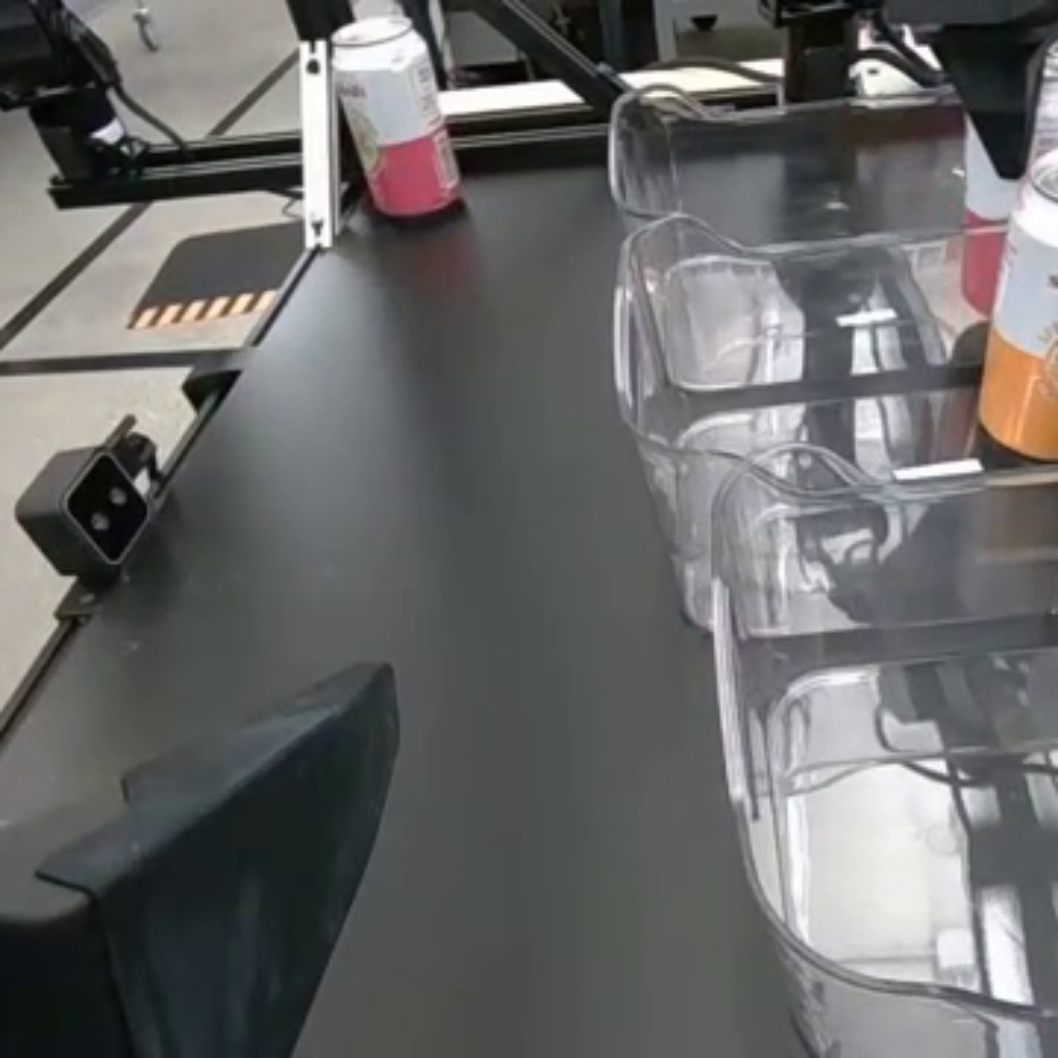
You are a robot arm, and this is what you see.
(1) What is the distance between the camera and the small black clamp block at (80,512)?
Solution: 17.0 inches.
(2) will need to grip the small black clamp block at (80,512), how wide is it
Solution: 2.1 inches.
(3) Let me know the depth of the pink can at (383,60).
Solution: 25.4 inches.
